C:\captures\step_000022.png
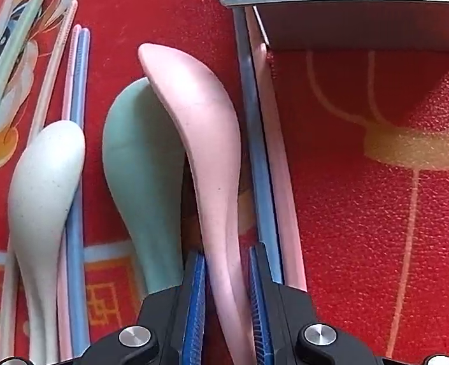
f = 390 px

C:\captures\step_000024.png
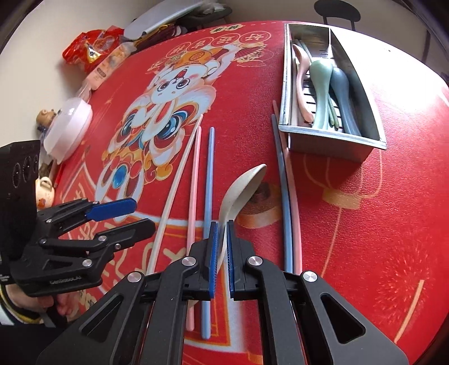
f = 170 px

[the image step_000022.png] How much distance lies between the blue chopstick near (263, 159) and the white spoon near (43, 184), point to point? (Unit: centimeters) 8.6
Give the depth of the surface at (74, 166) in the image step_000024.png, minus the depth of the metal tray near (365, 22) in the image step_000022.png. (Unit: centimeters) 20.6
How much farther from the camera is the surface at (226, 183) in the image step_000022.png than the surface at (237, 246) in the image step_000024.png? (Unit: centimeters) 2.9
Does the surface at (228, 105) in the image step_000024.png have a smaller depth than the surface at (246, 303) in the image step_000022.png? No.
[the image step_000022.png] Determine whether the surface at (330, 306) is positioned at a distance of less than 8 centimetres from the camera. No.
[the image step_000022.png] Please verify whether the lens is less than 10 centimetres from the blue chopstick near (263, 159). No.
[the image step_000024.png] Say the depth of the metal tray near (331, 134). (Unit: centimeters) 10.8
